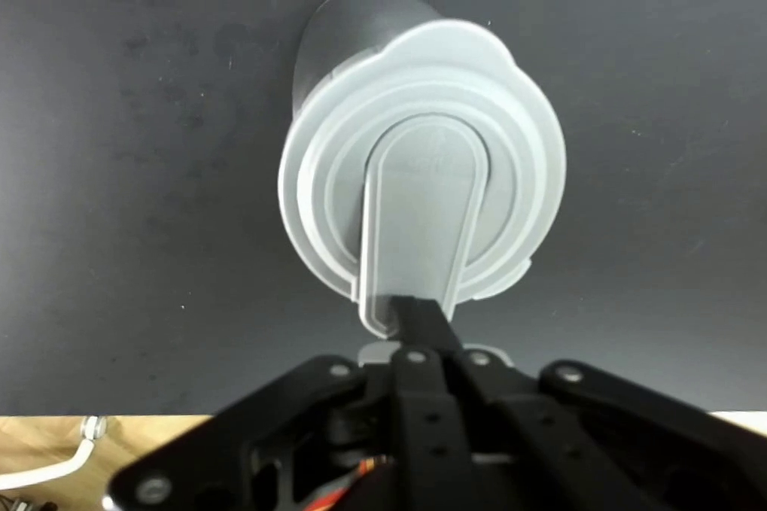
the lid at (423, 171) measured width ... 8.7 cm
